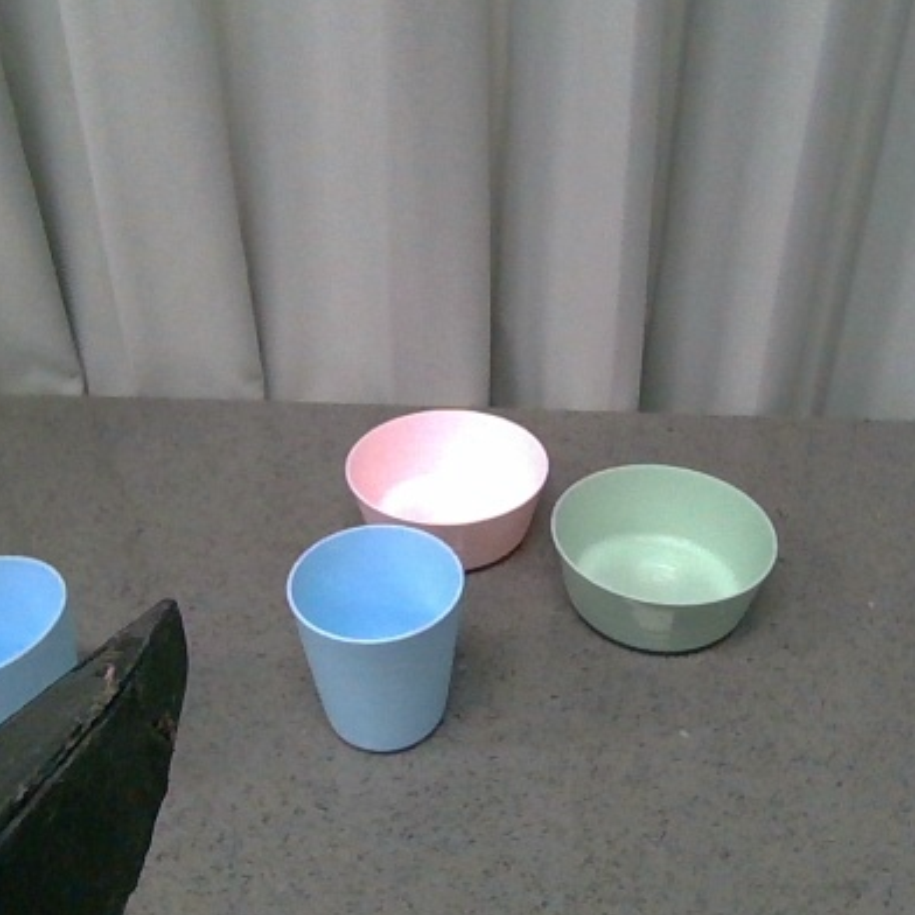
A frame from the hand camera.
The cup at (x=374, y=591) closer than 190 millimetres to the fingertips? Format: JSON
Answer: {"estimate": false}
